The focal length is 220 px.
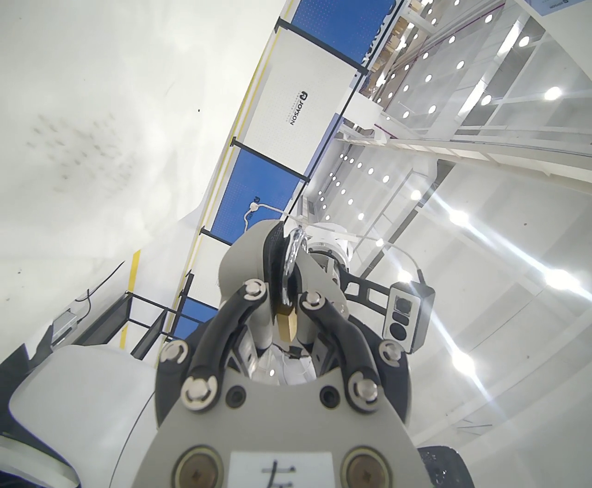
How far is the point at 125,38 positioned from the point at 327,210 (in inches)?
453.19

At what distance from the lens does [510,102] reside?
5.631m

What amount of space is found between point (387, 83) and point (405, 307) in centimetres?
1323.8

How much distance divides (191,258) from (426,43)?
39.489 ft

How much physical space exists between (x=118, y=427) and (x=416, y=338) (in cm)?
46.4

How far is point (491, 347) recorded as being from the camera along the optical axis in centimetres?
578.9

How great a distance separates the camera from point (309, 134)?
288.6 centimetres

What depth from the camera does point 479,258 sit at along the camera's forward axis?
21.337 ft

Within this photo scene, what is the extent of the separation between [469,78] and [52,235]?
10426mm

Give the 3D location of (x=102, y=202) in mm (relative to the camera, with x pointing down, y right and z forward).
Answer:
(-51, -226, 260)

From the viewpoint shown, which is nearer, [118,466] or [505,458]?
[118,466]

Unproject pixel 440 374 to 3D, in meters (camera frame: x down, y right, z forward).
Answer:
(3.945, 4.619, 6.440)

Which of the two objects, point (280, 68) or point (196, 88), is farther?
point (280, 68)

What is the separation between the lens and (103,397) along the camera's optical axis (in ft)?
1.152

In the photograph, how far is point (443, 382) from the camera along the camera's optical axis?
251.39 inches

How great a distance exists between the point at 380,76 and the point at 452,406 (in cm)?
1309.5

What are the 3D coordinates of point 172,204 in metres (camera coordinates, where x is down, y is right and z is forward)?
(-0.087, -0.251, 0.475)

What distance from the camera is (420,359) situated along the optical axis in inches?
260.33

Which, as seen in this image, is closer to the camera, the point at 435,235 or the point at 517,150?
the point at 517,150

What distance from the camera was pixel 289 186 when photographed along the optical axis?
327.5cm

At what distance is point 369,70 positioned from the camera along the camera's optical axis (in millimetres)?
2479

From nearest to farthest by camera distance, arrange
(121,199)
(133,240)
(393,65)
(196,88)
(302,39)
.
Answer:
(121,199), (196,88), (133,240), (302,39), (393,65)

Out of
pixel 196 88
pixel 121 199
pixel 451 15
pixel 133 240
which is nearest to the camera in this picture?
pixel 121 199
